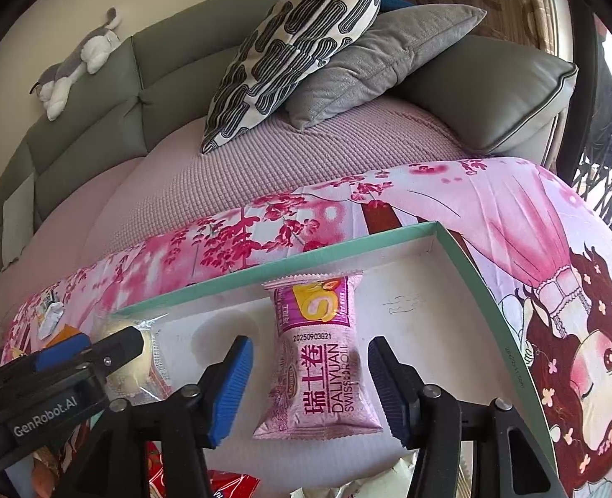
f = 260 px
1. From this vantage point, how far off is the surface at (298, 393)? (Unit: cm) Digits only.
10.6
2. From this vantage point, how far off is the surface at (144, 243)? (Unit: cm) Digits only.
29.1
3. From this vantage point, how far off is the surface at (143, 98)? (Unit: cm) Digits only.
65.8
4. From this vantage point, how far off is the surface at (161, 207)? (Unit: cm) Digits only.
33.6
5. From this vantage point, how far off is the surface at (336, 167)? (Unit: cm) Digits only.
29.6
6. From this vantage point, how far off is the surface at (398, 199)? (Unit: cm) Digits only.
22.6
